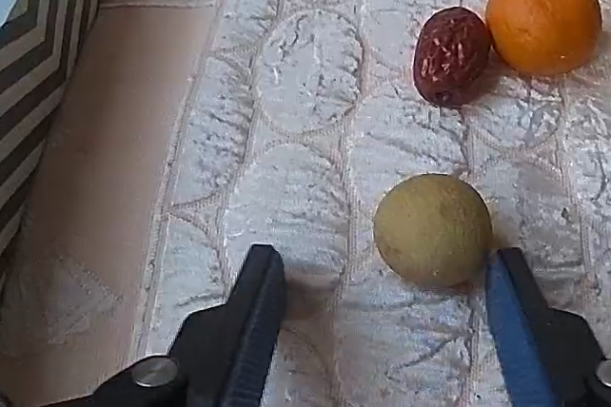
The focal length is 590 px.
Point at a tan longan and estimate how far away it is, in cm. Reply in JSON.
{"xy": [434, 229], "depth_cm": 11.5}
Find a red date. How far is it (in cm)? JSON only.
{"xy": [450, 56], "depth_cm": 14.7}
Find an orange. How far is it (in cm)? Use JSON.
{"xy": [543, 18], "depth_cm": 14.5}
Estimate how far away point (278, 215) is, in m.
0.136
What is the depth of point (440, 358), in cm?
11.8
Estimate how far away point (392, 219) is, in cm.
11.8
